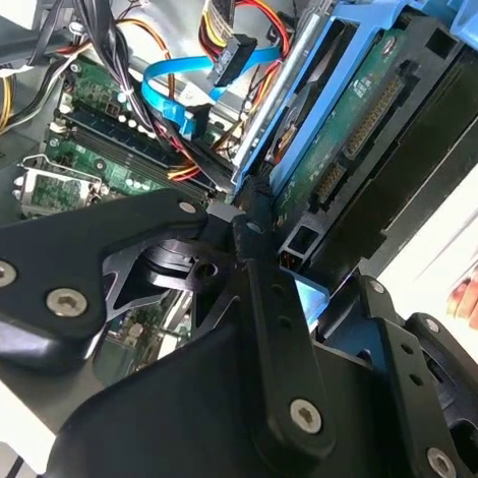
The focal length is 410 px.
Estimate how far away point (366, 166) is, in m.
0.108
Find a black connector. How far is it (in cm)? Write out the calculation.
Pixel: (231, 61)
Edge pixels: (217, 87), (246, 36)
Size in pixels = √((246 − 217)² + (87 − 36)²) = 59 px
Actual size ≈ 2.4 cm
Depth = focal length × actual size / size in pixels = 410 × 2.4 / 59 = 16.7 cm
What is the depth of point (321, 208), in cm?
11.6
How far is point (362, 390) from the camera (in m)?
0.083
